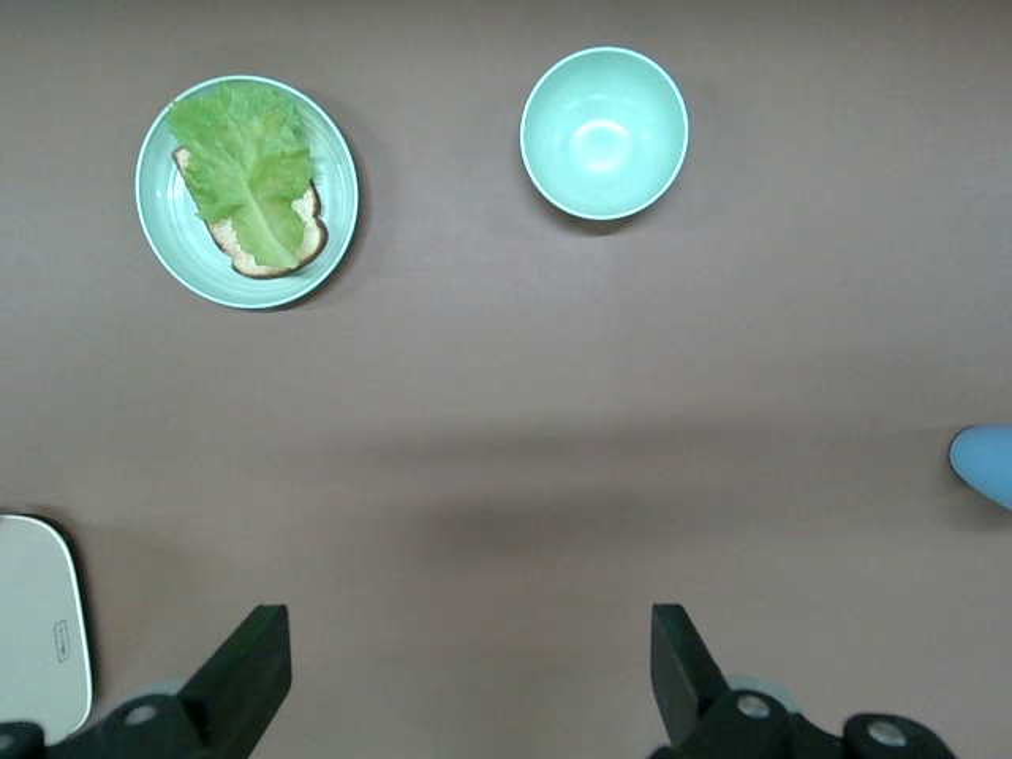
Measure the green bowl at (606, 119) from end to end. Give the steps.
Real size ≈ 13.3 cm
Endpoints: (604, 48), (604, 219)
Size in pixels = 219 - 48 = 171 px
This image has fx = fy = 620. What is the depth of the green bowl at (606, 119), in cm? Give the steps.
Depth = focal length * real size / size in pixels = 620 * 13.3 / 171 = 48.2 cm
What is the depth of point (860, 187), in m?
0.541
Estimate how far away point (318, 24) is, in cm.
53.8
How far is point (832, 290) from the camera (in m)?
0.553
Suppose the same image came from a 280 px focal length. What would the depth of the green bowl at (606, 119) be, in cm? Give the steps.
Depth = focal length * real size / size in pixels = 280 * 13.3 / 171 = 21.8 cm
